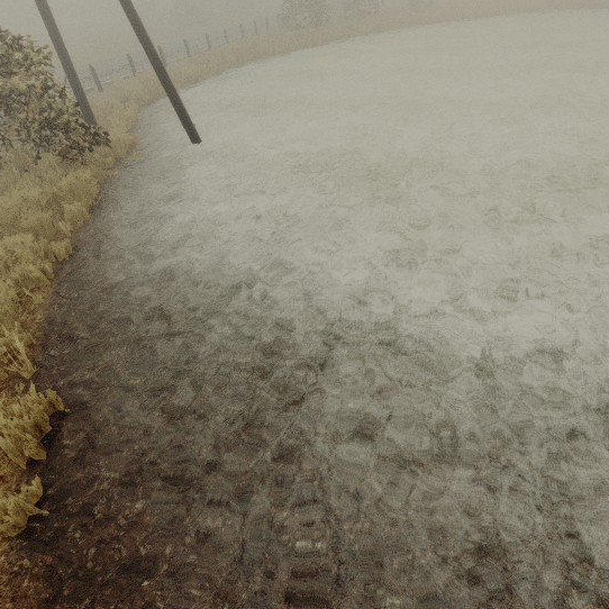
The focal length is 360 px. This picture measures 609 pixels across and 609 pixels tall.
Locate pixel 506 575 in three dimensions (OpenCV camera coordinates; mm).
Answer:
(1381, 1852, 2486)

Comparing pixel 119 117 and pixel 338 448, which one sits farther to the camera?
pixel 119 117

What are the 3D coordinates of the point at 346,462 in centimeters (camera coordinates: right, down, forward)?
(37, 137, 315)

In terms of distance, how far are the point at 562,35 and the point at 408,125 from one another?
54.0 feet

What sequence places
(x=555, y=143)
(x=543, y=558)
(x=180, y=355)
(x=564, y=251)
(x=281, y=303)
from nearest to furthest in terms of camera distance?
1. (x=543, y=558)
2. (x=180, y=355)
3. (x=281, y=303)
4. (x=564, y=251)
5. (x=555, y=143)

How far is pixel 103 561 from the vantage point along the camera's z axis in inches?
108

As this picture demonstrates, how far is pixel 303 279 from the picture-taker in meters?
5.16

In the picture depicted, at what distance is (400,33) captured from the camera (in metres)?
24.2

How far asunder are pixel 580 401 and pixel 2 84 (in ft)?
33.9

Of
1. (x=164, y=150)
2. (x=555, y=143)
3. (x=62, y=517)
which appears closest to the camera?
(x=62, y=517)

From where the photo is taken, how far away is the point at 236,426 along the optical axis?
11.5 feet

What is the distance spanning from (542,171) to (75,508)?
9116 millimetres

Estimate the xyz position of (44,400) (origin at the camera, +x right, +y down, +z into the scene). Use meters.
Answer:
(-2.58, 0.95, 3.64)

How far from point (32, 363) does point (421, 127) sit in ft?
33.6

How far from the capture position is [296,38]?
22.7 metres

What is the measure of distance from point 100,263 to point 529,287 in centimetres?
637

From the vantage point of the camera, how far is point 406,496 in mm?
2909

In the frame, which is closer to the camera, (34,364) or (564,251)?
(34,364)

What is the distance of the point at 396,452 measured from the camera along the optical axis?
3181 millimetres

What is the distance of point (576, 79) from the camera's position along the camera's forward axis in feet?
40.0

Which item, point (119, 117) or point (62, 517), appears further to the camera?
point (119, 117)

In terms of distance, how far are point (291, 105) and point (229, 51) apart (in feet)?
38.0

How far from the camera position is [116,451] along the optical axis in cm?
340
